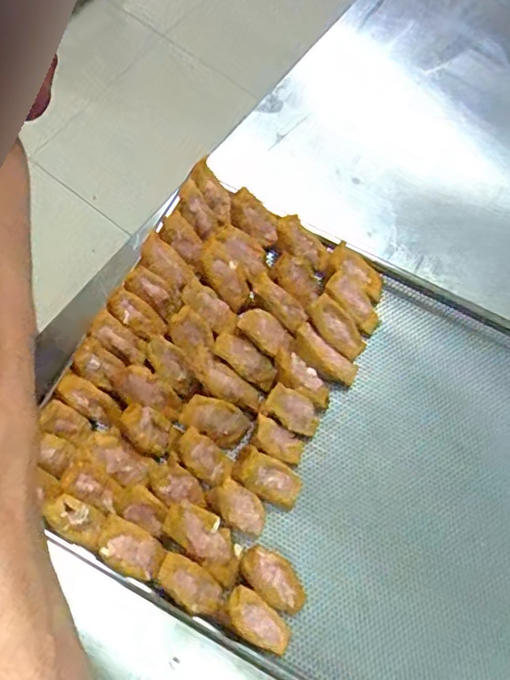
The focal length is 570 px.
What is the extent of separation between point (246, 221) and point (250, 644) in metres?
0.42

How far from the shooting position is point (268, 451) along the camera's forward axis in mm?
564

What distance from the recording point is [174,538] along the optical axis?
524 mm

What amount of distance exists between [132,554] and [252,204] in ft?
1.24

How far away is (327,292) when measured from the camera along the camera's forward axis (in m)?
0.60

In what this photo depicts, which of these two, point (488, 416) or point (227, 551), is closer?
point (227, 551)

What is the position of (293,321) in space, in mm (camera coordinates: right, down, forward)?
(40, -21, 616)

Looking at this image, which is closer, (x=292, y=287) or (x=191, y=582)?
(x=191, y=582)

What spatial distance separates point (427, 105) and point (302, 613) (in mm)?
779

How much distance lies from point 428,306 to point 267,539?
31.5 centimetres

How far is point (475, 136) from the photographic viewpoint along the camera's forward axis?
37.53 inches

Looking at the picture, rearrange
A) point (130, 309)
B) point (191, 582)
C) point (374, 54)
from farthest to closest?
1. point (374, 54)
2. point (130, 309)
3. point (191, 582)

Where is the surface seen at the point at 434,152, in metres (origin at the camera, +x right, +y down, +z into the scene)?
(0.324, -0.343, 1.046)

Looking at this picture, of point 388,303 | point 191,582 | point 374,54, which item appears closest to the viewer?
point 191,582

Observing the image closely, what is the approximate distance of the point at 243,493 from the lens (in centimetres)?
55.2

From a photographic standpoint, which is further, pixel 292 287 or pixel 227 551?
pixel 292 287

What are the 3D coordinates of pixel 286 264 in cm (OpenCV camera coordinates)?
(3.3, -8.3, 62.1)

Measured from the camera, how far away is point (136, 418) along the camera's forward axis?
0.54 metres

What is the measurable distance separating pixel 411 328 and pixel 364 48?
541 mm

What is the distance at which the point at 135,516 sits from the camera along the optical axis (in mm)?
527

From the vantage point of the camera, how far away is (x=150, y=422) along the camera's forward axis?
0.55 metres

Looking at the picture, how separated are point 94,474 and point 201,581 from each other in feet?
0.45

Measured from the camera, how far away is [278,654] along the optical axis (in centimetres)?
53.5
